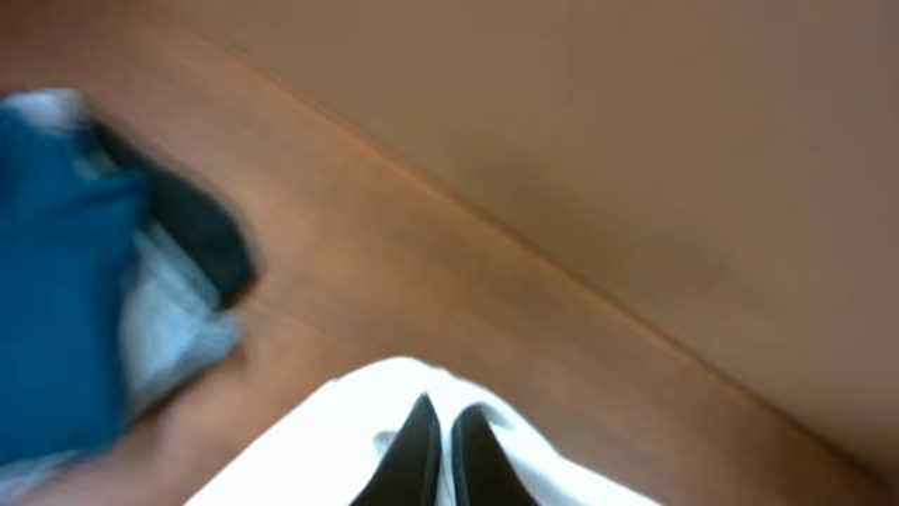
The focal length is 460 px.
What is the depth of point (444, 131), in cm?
54.6
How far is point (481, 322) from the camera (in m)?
0.587
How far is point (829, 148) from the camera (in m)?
0.387
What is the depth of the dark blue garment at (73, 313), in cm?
37.0
